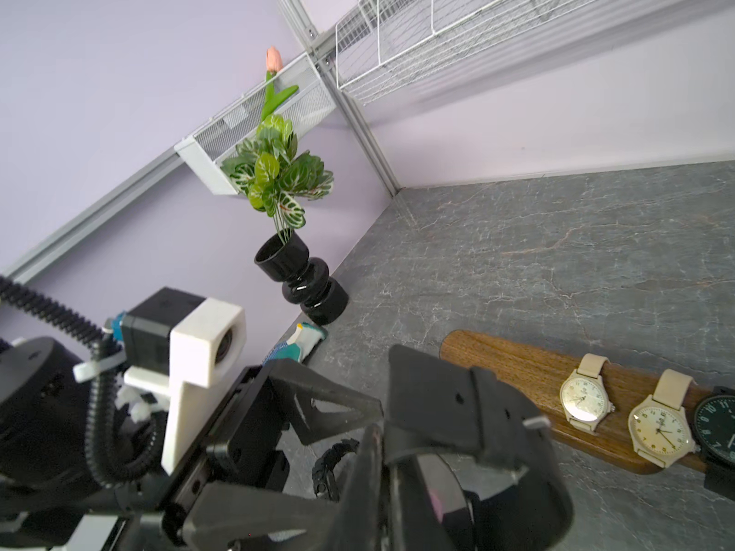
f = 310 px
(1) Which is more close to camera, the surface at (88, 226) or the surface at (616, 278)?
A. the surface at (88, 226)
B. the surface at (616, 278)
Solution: B.
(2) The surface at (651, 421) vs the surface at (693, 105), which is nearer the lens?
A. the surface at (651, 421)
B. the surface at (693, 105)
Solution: A.
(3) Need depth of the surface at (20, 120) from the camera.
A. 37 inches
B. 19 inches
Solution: B.
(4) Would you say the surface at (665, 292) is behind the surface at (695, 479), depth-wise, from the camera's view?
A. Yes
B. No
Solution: A.
